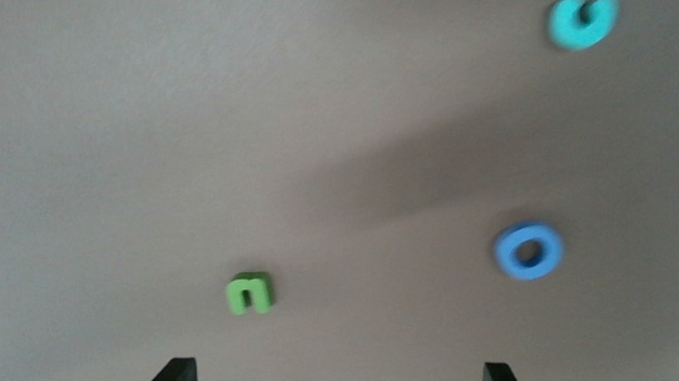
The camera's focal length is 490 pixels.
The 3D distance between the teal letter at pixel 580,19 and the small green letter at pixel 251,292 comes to 23 cm.
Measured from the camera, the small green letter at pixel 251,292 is 29 cm away.
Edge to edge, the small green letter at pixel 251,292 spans 3 cm.
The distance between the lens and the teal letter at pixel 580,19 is 22 cm.
